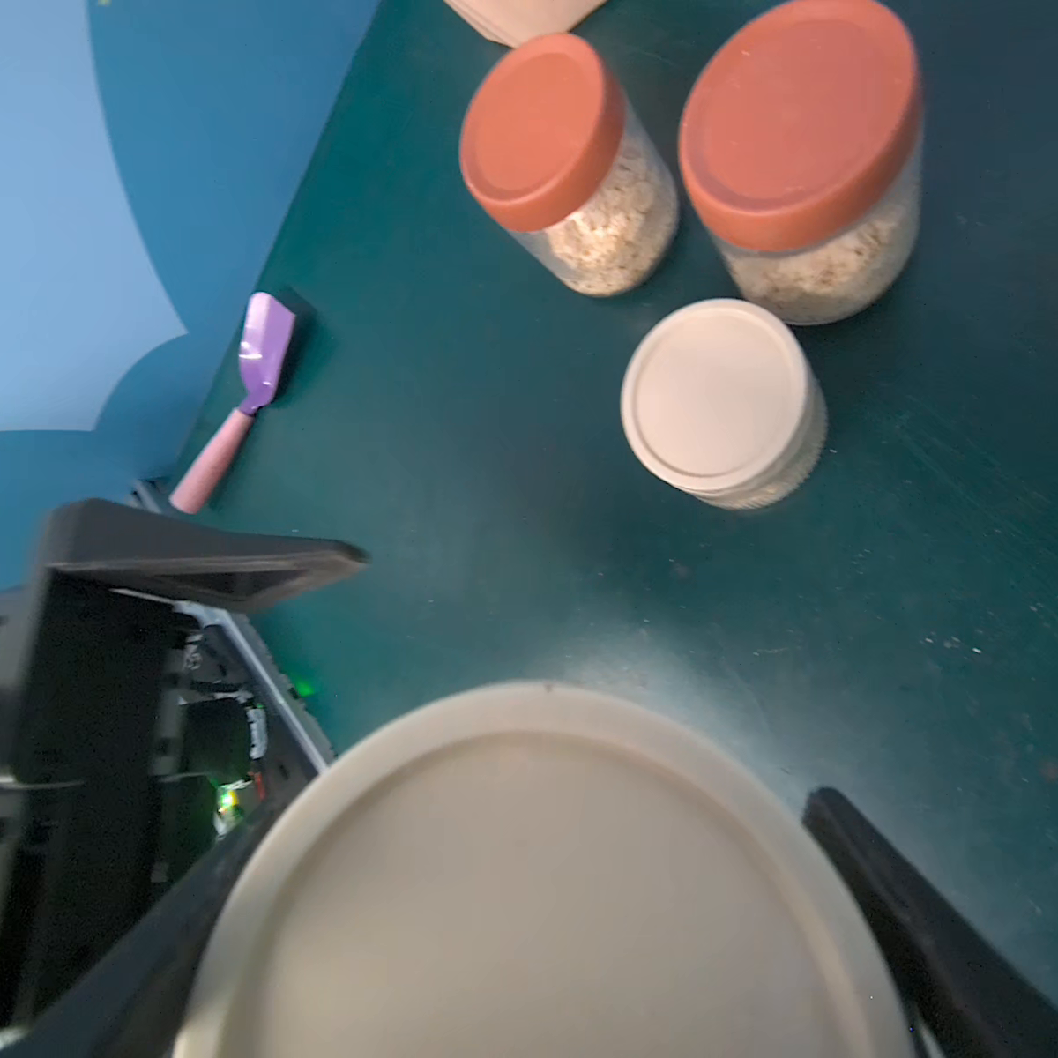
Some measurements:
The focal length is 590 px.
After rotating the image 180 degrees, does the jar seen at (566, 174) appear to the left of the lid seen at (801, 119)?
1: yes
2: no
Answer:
2
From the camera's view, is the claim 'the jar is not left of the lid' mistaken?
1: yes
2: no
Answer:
1
